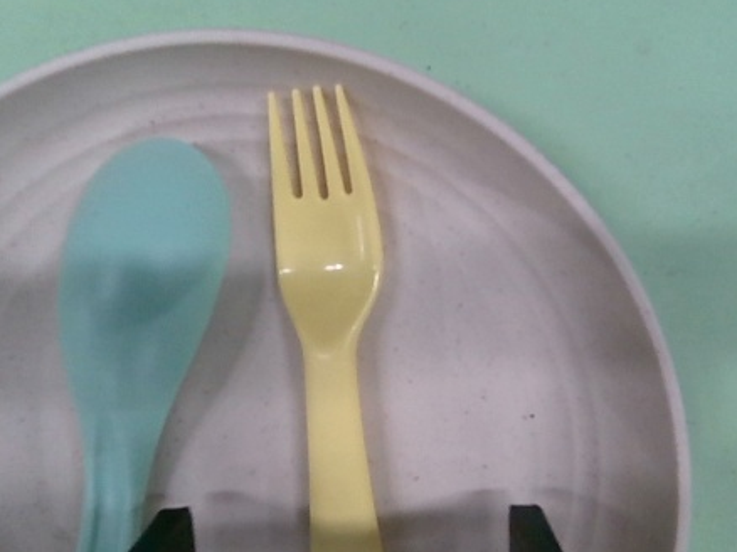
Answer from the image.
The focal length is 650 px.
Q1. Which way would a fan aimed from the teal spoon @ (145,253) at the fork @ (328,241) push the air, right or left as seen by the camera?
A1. right

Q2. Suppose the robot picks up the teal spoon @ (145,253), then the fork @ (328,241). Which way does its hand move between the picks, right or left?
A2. right

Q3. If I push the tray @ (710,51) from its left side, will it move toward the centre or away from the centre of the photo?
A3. away from the centre

